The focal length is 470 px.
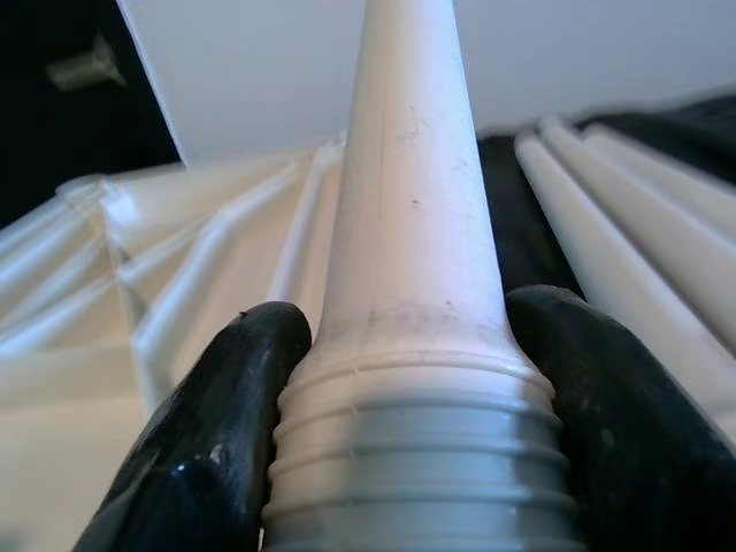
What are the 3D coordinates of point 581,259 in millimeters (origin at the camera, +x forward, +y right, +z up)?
(225, 105, 4)

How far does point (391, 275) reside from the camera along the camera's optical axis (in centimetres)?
7.5

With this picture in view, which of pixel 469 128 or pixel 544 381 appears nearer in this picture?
pixel 544 381

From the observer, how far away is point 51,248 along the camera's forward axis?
0.360m

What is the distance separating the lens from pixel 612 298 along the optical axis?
0.190m

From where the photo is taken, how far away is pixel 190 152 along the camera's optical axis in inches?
24.96

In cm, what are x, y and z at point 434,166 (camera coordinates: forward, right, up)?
(9.3, 1.4, 2.0)

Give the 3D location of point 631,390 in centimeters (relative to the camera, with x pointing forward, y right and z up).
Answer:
(5.8, 3.3, -1.5)

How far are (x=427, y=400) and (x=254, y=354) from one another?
26mm

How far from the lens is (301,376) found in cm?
6.9

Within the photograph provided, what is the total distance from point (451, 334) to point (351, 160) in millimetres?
50

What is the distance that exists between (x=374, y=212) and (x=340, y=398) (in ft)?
0.122

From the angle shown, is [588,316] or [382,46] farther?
[382,46]

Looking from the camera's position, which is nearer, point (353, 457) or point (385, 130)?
point (353, 457)

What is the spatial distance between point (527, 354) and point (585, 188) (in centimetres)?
26.0

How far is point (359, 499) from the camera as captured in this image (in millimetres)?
55

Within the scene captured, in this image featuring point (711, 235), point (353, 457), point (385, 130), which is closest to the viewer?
point (353, 457)

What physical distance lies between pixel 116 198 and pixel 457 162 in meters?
0.416

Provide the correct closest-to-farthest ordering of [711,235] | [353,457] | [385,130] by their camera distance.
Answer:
[353,457] < [385,130] < [711,235]

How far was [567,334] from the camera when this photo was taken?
68mm

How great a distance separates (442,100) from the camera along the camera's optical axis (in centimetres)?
10.9

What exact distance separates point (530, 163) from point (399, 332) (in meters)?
0.340

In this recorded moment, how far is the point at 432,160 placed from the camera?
94 millimetres
